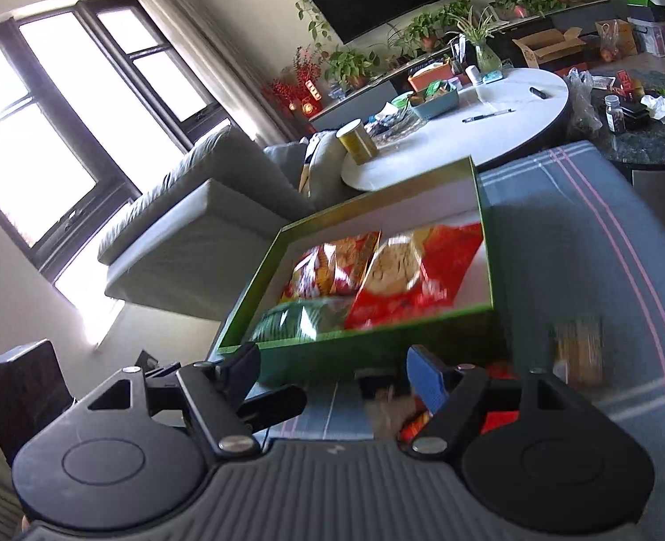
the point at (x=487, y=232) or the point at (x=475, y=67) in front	The point at (x=487, y=232).
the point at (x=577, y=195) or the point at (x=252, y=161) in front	The point at (x=577, y=195).
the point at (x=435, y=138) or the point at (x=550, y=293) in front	The point at (x=550, y=293).
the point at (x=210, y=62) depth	1.793 m.
